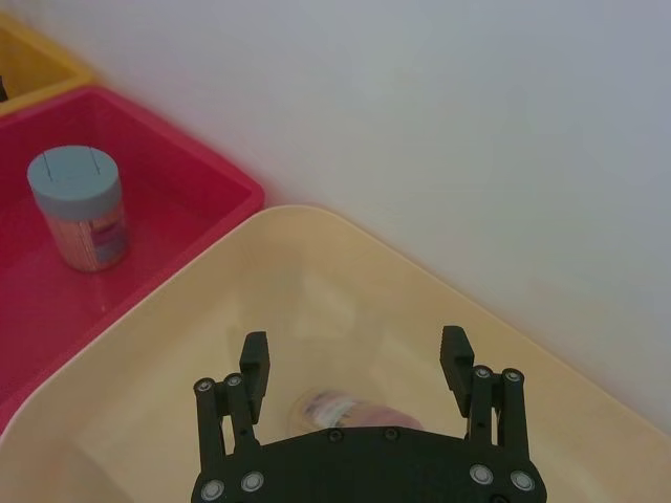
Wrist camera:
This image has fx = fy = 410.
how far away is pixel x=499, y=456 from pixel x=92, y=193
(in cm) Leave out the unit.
25.2

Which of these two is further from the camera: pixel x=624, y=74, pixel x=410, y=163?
pixel x=410, y=163

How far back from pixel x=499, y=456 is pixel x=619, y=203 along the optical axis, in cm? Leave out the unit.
9.8

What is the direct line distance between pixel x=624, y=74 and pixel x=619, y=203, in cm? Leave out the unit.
6.1

